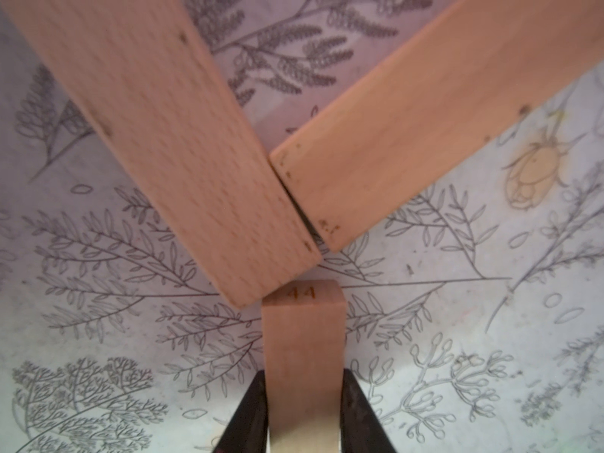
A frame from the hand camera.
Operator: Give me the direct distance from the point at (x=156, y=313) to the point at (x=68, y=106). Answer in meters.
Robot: 0.058 meters
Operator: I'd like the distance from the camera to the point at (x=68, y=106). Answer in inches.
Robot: 2.5 inches
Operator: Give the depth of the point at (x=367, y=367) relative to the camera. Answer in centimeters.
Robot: 9.1 centimeters
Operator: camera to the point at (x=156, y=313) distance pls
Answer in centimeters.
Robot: 8.2 centimeters
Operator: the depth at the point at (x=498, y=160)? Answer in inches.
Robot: 2.9 inches
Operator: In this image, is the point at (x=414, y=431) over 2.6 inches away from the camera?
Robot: yep
